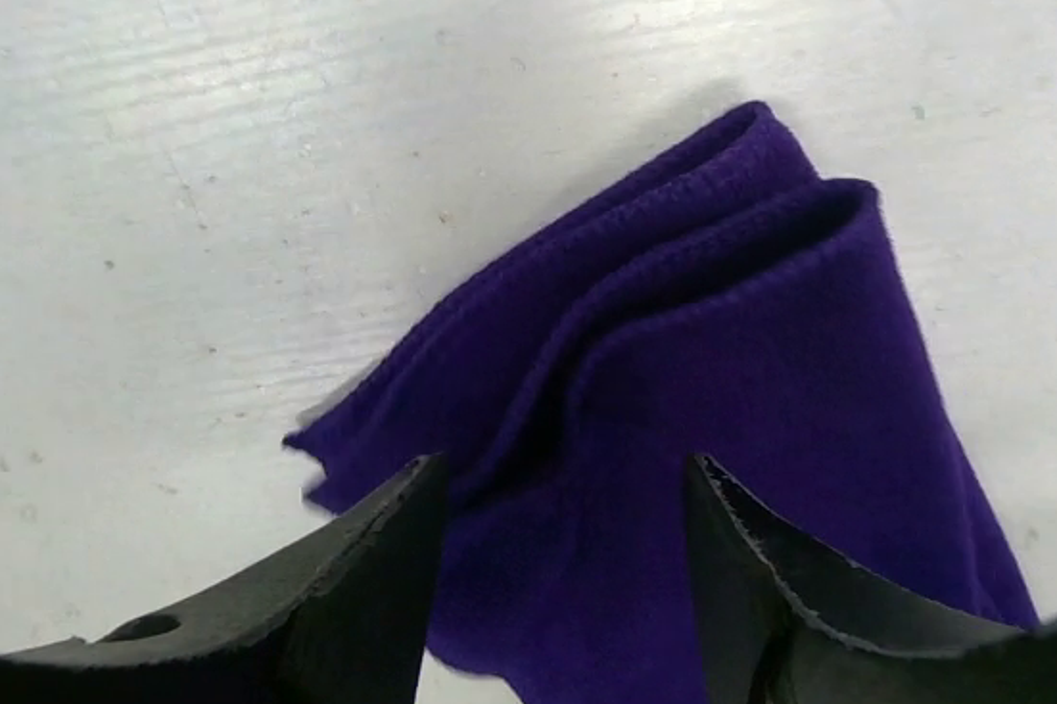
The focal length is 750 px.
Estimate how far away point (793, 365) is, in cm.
17.6
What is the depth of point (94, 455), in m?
0.183
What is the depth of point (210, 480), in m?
0.188
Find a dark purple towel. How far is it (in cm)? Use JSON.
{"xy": [716, 309], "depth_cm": 16.9}
